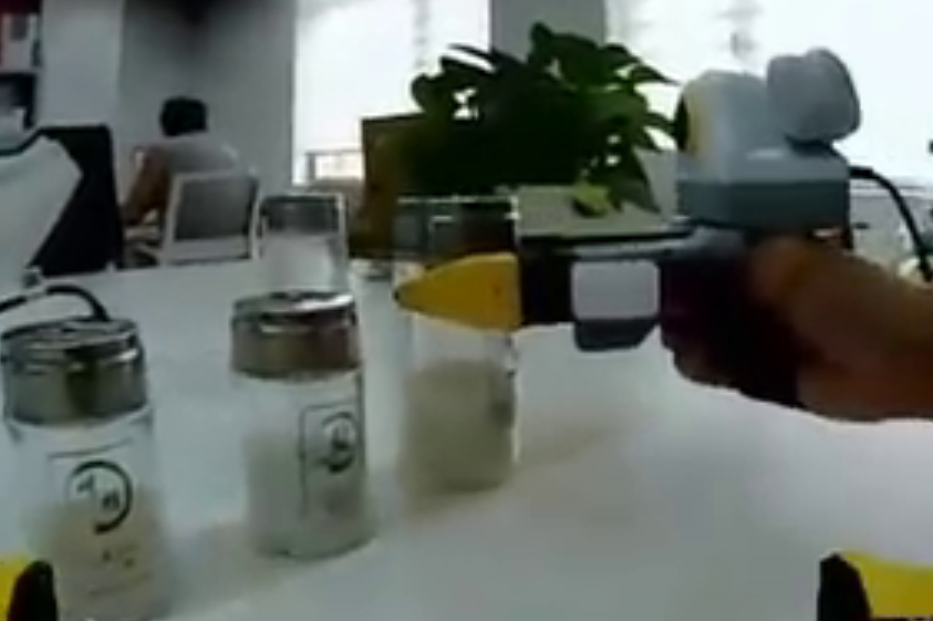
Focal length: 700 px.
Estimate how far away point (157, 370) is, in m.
0.47
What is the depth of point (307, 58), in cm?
426.5
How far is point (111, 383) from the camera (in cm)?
17.3
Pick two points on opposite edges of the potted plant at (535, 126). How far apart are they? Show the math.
Real size ≈ 36.1 cm
Endpoints: (416, 100), (649, 152)
Apparent size = √((649 − 416)² + (152 − 100)²) = 239 px
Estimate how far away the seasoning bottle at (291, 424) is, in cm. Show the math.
Real size ≈ 4.1 cm
Endpoints: (244, 428), (364, 419)
Apparent size = √((364 − 244)² + (428 − 419)²) = 120 px
Depth = focal length × real size / apparent size = 700 × 4.1 / 120 = 23.9 cm
